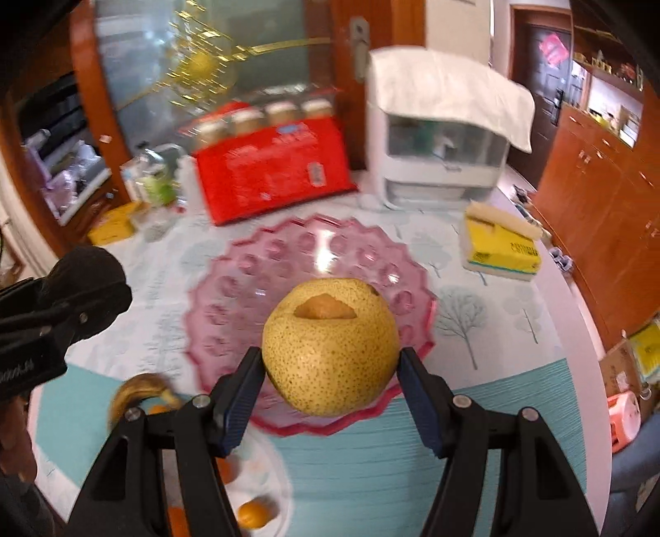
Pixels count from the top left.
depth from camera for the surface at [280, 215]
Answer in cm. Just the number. 46.1
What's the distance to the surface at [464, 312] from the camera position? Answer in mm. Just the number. 308
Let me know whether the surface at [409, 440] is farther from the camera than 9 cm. yes
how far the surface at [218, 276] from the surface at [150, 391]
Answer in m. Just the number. 0.180
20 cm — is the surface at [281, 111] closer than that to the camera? no
